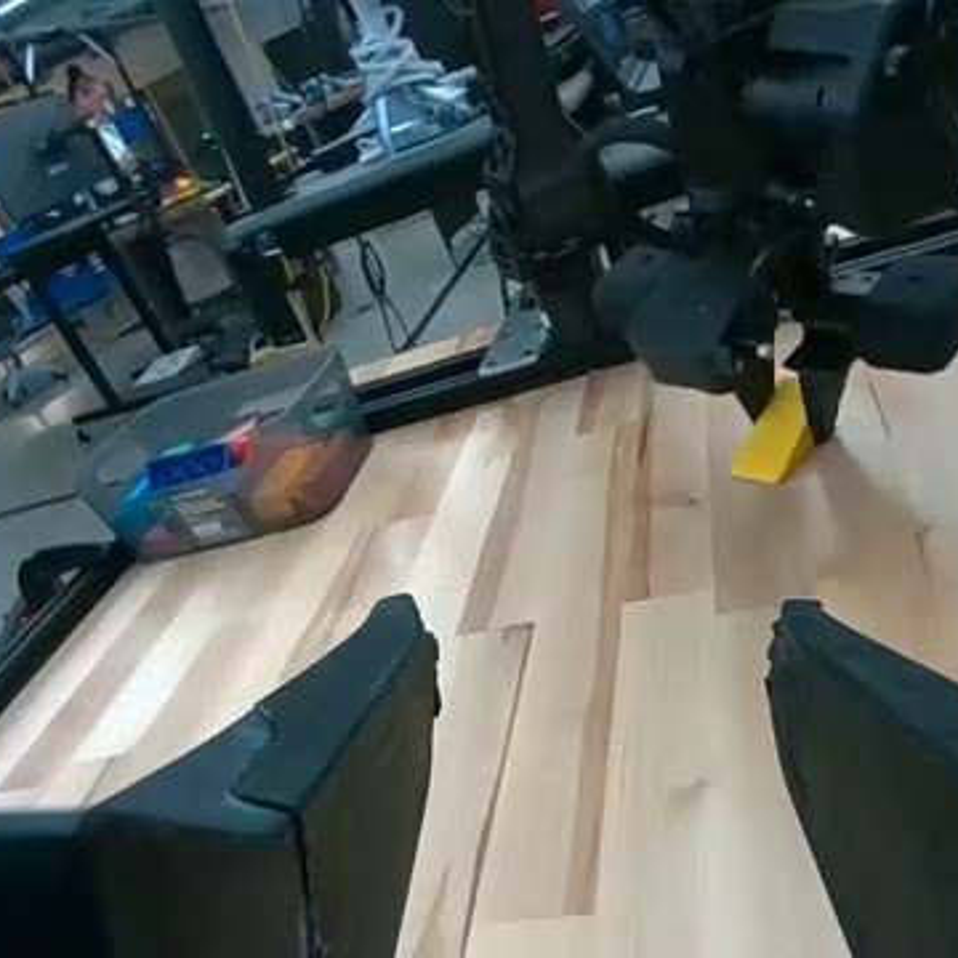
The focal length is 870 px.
(1) fingertips to the left of the yellow block at 770,456? (yes/no)
Solution: Yes
(2) Would the fingertips overshoot the yellow block at 770,456 if the gripper advanced 60 cm? (yes/no)
Solution: Yes
